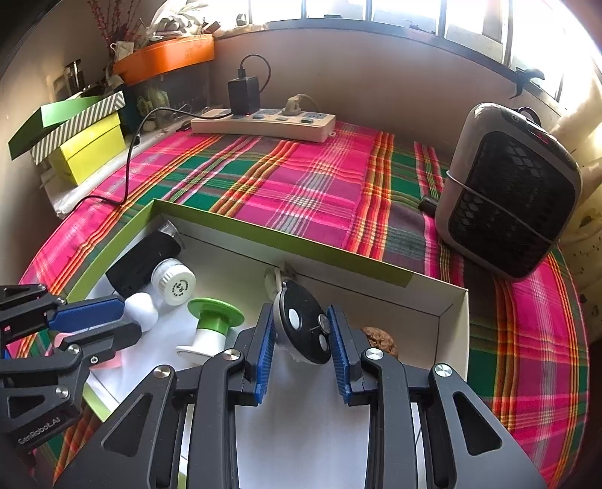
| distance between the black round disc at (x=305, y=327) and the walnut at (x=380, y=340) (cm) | 3.9 |
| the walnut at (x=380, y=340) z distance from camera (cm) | 10.6 |
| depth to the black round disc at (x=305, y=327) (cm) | 10.7 |
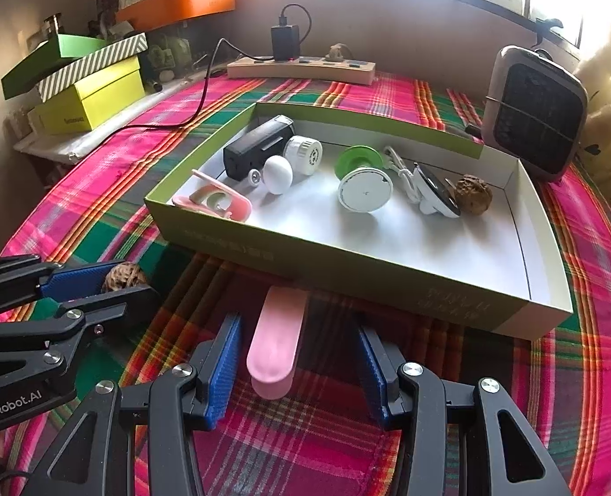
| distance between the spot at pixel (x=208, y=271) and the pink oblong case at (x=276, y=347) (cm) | 7.1 |
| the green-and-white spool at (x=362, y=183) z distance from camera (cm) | 15.5 |
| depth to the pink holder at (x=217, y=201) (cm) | 14.8 |
